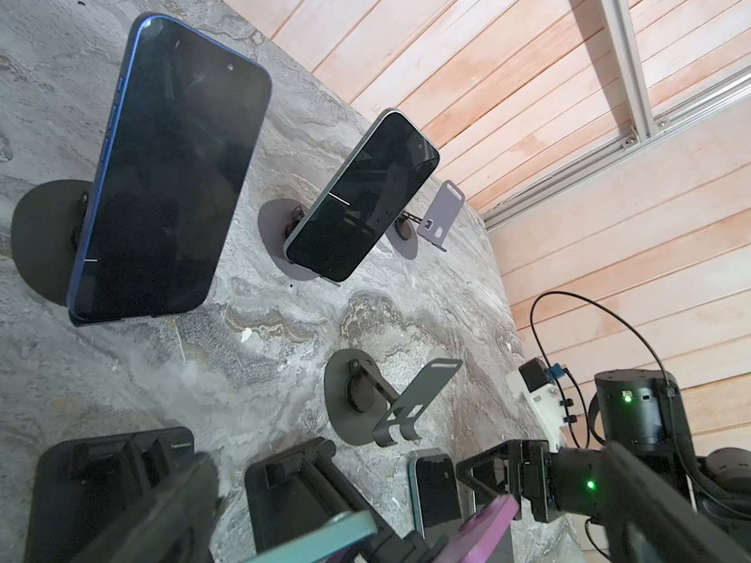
Q: Printing this photo line by line beginning at the top, would the blue-edged phone at (194, 92) start printing earlier than the purple-backed phone at (471, 544)?
A: yes
Q: Would the blue-edged phone at (194, 92) survive a crop that discards everything to the left of the gripper?
A: no
Q: Turned a quarter turn counterclockwise, would the blue-edged phone at (194, 92) sit above the purple-backed phone at (471, 544) in the picture?
A: no
